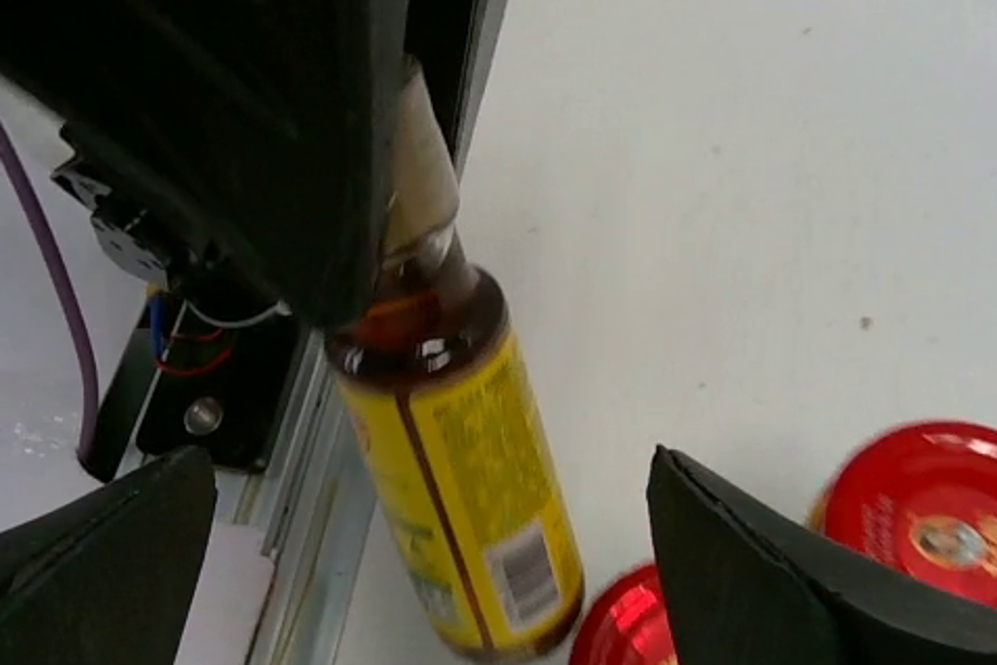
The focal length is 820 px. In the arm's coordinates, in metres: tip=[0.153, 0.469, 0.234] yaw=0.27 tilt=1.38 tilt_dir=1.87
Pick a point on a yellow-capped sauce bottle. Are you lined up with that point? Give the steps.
Yellow-capped sauce bottle: at (429, 367)
Spot straight below the gripper: (442, 490)
Offset right in the picture ≈ 0.002 m
Offset up in the picture ≈ 0.015 m
Picture right, in the arm's axes = (cos(yaw), sin(yaw)) = (cos(0.27), sin(0.27)) = (0.964, 0.267)
Picture up, in the arm's axes = (-sin(yaw), cos(yaw)) = (-0.267, 0.964)
Move = offset right · picture right + offset up · picture up = 0.002 · (0.964, 0.267) + 0.015 · (-0.267, 0.964) = (-0.002, 0.015) m
New position = tip + move = (0.153, 0.469) + (-0.002, 0.015) = (0.151, 0.484) m
Length of the move = √((-0.002)² + 0.015²) = 0.015 m
Lined up (within 0.02 m)? 0.015 < 0.02, so yes
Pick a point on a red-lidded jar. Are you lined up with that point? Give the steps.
Red-lidded jar: at (954, 502)
Spot straight below the gripper: (442, 490)
Offset right in the picture ≈ 0.118 m
Offset up in the picture ≈ 0.013 m
Picture right, in the arm's axes = (cos(yaw), sin(yaw)) = (cos(0.27), sin(0.27)) = (0.964, 0.267)
Picture up, in the arm's axes = (-sin(yaw), cos(yaw)) = (-0.267, 0.964)
Move = offset right · picture right + offset up · picture up = 0.118 · (0.964, 0.267) + 0.013 · (-0.267, 0.964) = (0.110, 0.044) m
New position = tip + move = (0.153, 0.469) + (0.110, 0.044) = (0.263, 0.513) m
Length of the move = √(0.110² + 0.044²) = 0.118 m
Lined up (within 0.02 m)? 0.118 ≥ 0.02, so no
